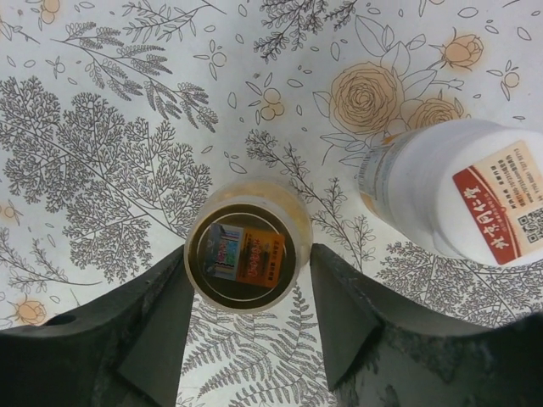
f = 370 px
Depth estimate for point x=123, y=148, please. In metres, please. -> 0.217 m
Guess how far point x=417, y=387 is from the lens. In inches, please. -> 2.2 in
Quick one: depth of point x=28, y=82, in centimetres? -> 21.6 cm
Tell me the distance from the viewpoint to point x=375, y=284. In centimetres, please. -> 10.1 cm
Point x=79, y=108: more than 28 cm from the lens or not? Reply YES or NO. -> NO
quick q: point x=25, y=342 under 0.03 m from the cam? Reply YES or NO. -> NO
